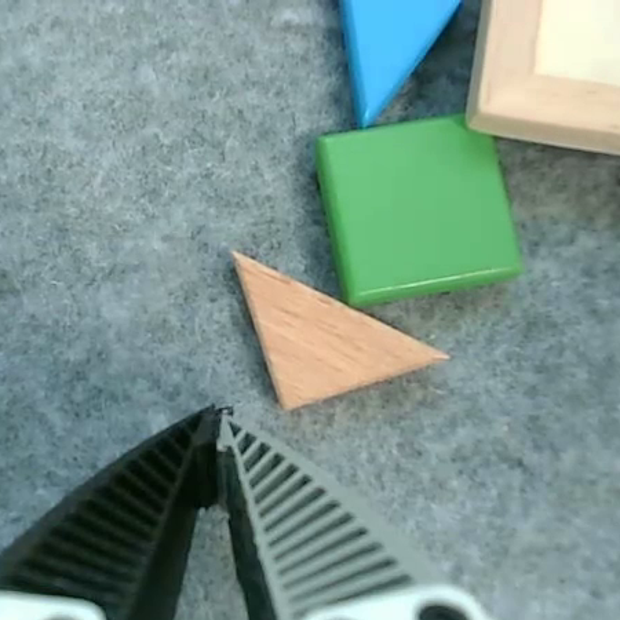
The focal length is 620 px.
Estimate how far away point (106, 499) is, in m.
0.098
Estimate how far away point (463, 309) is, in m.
0.133
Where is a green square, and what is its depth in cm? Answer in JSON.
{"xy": [418, 207], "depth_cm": 12.6}
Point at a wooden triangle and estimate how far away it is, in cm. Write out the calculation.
Position in the image: (328, 338)
Endpoints: (289, 409), (341, 302)
Apparent size = √((341 - 289)² + (409 - 302)²) = 119 px
Physical size ≈ 2.4 cm
Distance from the camera = focal length · physical size / apparent size = 620 · 2.4 / 119 = 12.5 cm
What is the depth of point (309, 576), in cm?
8.1
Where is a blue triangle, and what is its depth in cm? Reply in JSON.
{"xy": [390, 42], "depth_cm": 12.9}
